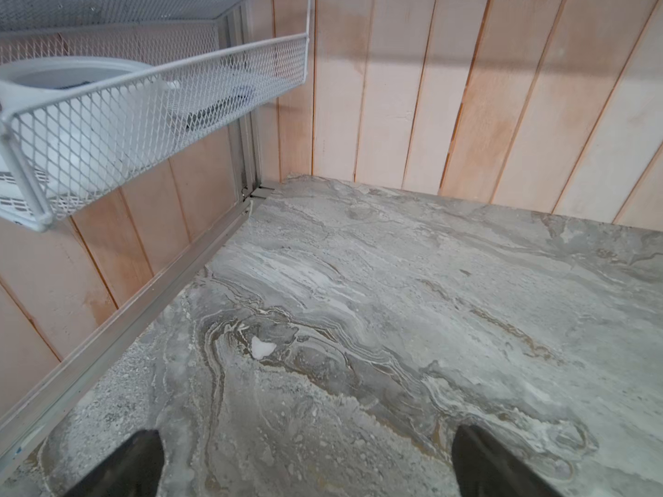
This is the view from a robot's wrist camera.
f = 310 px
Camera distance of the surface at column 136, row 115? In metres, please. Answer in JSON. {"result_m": 0.157}
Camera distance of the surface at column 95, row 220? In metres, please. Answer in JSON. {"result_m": 0.274}
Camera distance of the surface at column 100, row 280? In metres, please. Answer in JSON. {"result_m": 0.291}
